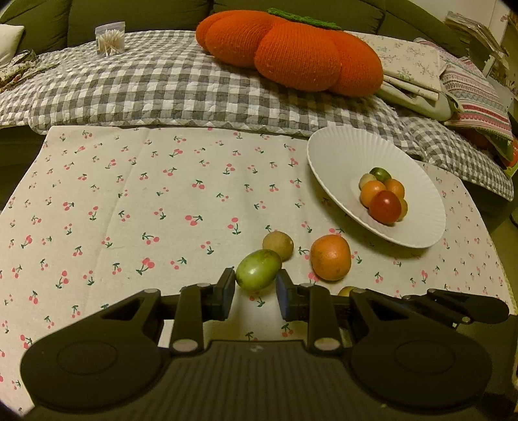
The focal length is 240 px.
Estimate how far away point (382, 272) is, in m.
0.228
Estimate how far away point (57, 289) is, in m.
0.157
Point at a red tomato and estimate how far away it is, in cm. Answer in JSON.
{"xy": [385, 205], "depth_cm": 23.1}
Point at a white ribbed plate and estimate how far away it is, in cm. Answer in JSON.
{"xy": [340, 152], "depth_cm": 31.5}
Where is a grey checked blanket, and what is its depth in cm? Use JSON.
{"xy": [164, 81], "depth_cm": 29.8}
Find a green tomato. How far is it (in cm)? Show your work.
Pixel: (258, 269)
Opposite edges: (241, 287), (275, 252)
Size in pixels = sqrt((275 - 241)**2 + (287 - 252)**2) = 49 px
Actual size ~ 3.4 cm
Distance = focal length * actual size / size in pixels = 240 * 3.4 / 49 = 16.7 cm
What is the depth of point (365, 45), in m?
0.332
